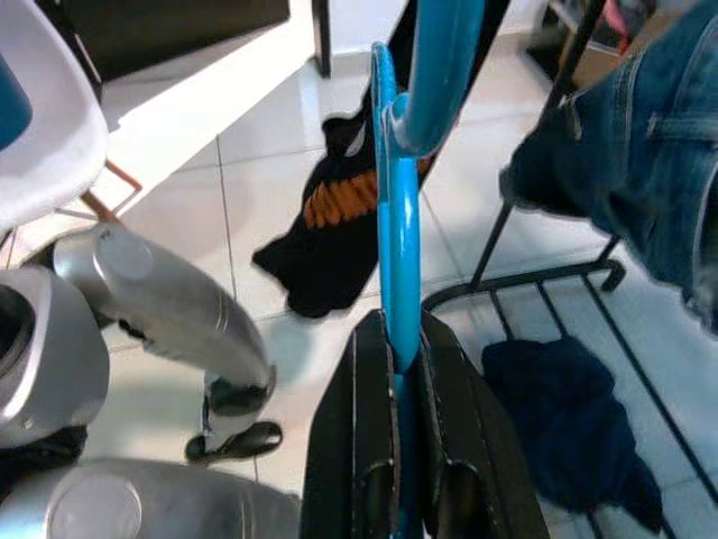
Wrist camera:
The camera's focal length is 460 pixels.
Would you say the point at (65,400) sits under 57 cm away from the camera?
Yep

Which of these is closer to the viewer: the point at (45,291) or the point at (433,518)?
point at (433,518)

Using depth, how far is the point at (436,118) from the point at (701,458)? Give it in cm. Number only.
101.8

Work out how far the point at (701,458) is from the camera's viewpoint. Give it in cm. Number only.
80.1

